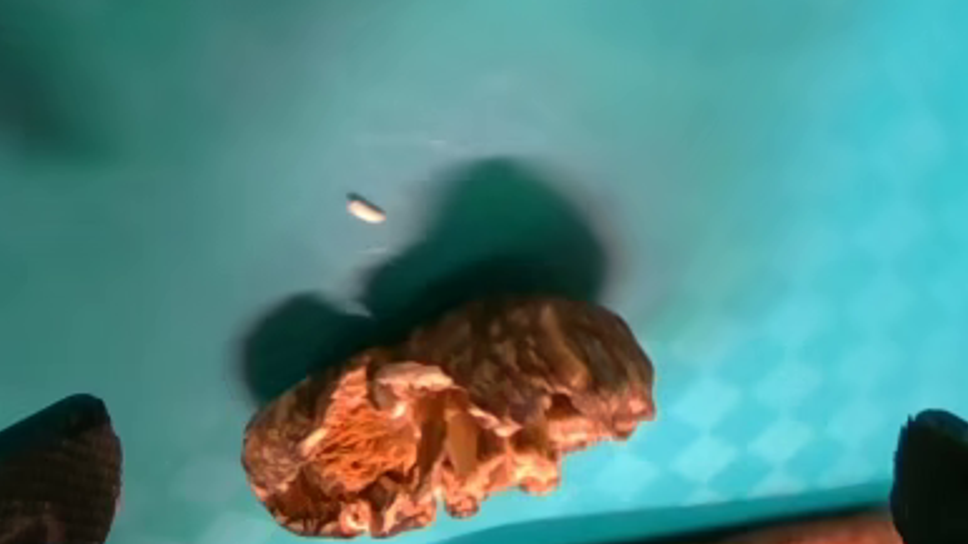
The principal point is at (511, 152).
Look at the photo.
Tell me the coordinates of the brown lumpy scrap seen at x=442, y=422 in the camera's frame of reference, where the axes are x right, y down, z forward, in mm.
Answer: [-11, 43, 130]
